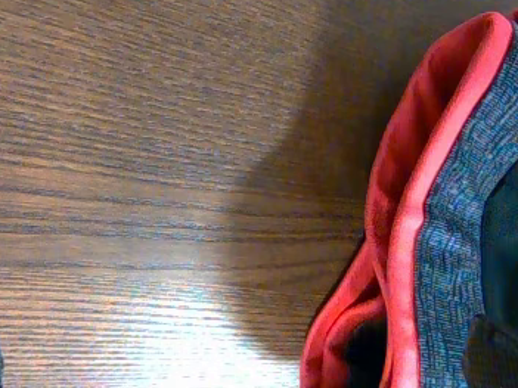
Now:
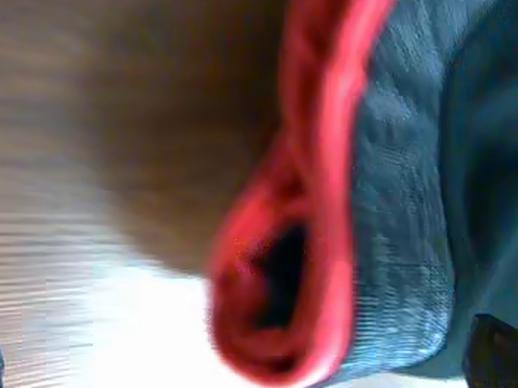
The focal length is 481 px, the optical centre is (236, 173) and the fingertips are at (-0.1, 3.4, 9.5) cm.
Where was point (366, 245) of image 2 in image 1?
[428, 339]
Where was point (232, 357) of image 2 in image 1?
out of view
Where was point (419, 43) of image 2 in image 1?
[463, 195]
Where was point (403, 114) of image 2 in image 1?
[452, 244]
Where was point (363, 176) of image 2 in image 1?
[424, 288]
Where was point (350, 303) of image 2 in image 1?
[417, 381]
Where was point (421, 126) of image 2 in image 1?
[466, 253]
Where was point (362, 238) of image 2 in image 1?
[425, 333]
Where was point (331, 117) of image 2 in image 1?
[399, 245]
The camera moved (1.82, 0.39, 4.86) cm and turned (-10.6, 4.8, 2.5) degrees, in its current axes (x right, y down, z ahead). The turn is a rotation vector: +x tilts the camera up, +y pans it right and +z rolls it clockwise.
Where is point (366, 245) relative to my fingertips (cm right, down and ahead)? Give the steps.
Match in image 1: (428, 339)
Lens distortion: small, but the parallax is too slight for a reliable depth
Depth ≈ 10.9 cm
Right of the camera = (x − centre x) × depth ÷ focal length = (366 − 236) × 10.9 ÷ 481 = 2.9 cm
Down from the camera = (y − centre y) × depth ÷ focal length = (245 − 173) × 10.9 ÷ 481 = 1.6 cm
From the fingertips = (right, down, depth) − fingertips = (2.9, 1.6, 10.9) − (-0.1, 3.4, 9.5) = (3.0, -1.8, 1.4) cm
If I closed now, would that point be between the fingertips? no
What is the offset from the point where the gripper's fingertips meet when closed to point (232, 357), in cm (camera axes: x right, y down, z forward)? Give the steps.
Match in image 1: out of view, so can't triangulate
Depth ≈ 12.7 cm
Right of the camera = (x − centre x) × depth ÷ focal length = (232 − 236) × 12.7 ÷ 481 = -0.1 cm
Down from the camera = (y − centre y) × depth ÷ focal length = (357 − 173) × 12.7 ÷ 481 = 4.9 cm
From the fingertips = (right, down, depth) − fingertips = (-0.1, 4.9, 12.7) − (-0.1, 3.4, 9.5) = (0.0, 1.5, 3.2) cm
If I closed now, would that point be between the fingertips? no
